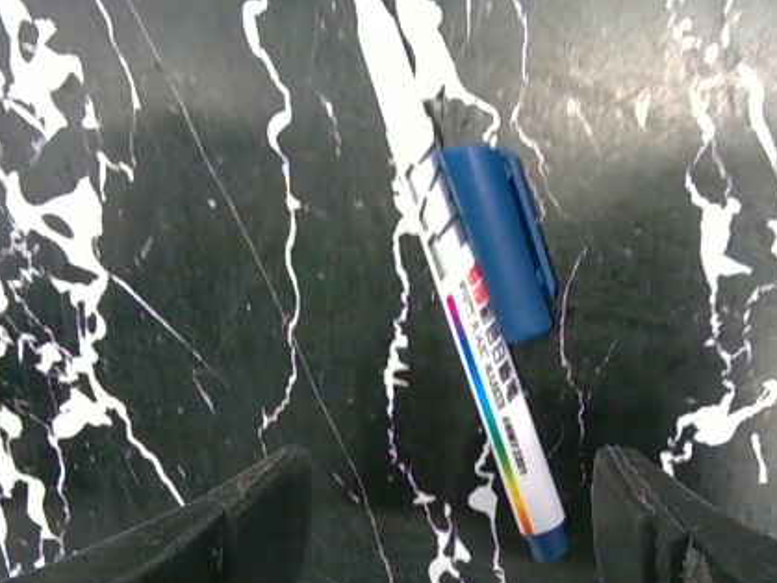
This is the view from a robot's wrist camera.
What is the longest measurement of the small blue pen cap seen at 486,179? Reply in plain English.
At its longest, the small blue pen cap seen at 486,179 measures roughly 4.0 centimeters.
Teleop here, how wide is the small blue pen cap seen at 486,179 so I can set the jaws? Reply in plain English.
A grasp on the small blue pen cap seen at 486,179 requires a jaw opening of about 1.5 centimeters.
